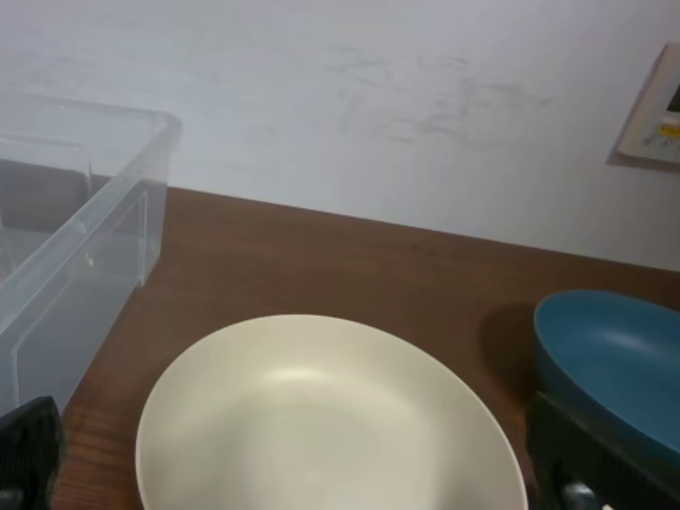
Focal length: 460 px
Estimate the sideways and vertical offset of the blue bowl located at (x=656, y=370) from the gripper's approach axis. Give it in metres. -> Right: 0.323 m, then down: 0.186 m.
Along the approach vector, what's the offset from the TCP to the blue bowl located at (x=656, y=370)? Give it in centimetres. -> 24.8 cm.
